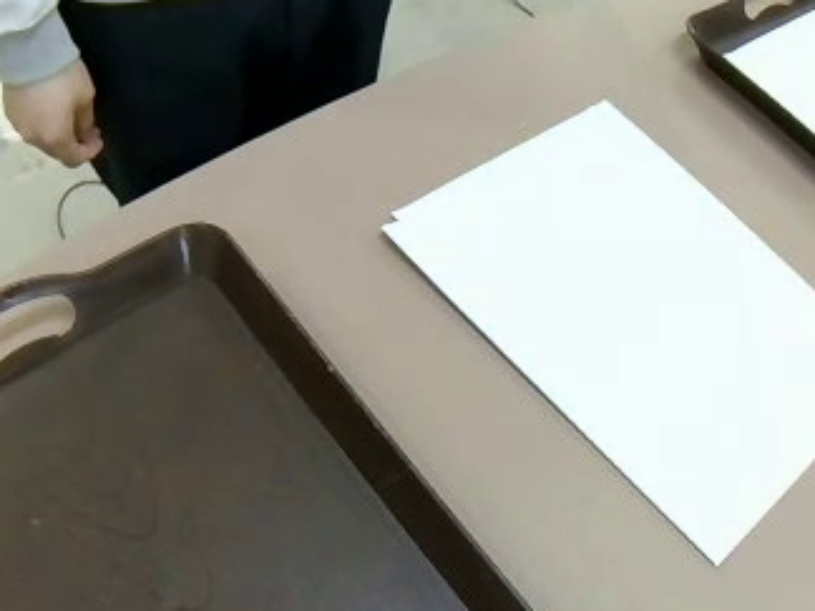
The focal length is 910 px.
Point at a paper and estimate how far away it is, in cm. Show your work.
Pixel: (594, 262)
Edge pixels: (497, 160), (806, 469)
Span in the image = √((806 - 497)² + (469 - 160)²) = 437 px
True span ≈ 29.9 cm
Depth = focal length × true span / span in the image = 910 × 29.9 / 437 = 62.3 cm
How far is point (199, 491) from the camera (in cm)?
47.5
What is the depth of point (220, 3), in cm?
66.1
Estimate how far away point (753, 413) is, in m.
0.57
